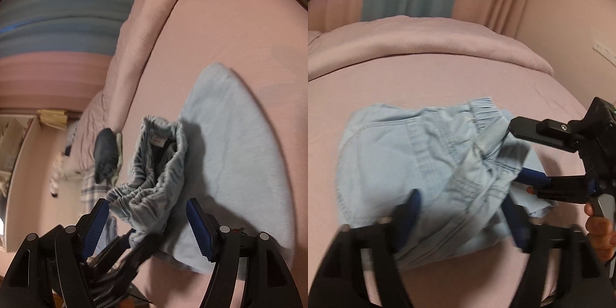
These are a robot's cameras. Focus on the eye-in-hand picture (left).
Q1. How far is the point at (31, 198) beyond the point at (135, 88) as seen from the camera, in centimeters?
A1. 50.1

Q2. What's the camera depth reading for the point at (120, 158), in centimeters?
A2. 52.2

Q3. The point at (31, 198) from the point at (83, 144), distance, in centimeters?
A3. 81.7

